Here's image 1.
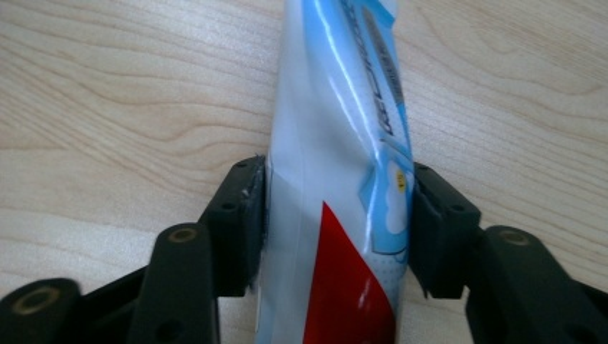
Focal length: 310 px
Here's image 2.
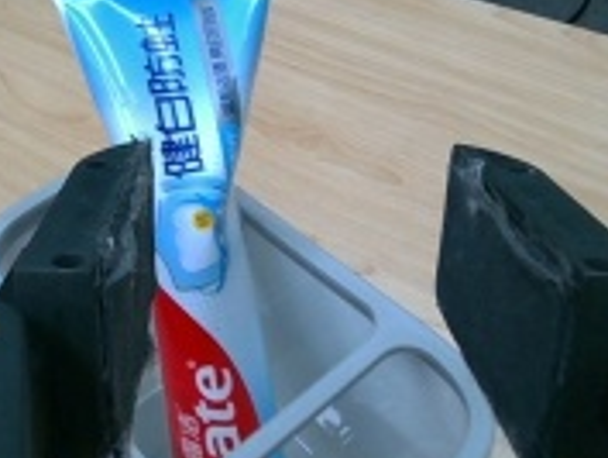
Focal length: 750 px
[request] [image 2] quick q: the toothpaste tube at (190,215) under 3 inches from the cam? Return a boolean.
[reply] False
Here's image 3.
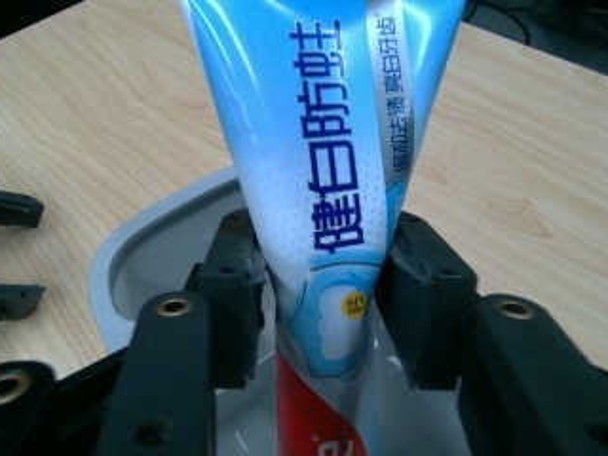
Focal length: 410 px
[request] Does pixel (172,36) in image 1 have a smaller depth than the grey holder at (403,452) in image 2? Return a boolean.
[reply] True
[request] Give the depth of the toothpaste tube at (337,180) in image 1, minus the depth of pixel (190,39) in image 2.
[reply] -4.8 inches
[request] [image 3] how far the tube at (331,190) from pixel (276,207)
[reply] 0.4 inches
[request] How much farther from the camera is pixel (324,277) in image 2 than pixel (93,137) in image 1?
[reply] 4.0 inches
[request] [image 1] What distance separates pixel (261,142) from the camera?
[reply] 4.4 inches
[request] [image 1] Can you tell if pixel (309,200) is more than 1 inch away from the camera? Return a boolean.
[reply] True
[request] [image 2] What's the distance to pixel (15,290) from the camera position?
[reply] 2.8 inches
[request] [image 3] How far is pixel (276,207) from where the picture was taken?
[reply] 2.7 inches
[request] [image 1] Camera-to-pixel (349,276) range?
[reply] 2.5 inches
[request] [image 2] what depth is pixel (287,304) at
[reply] 9.0 inches
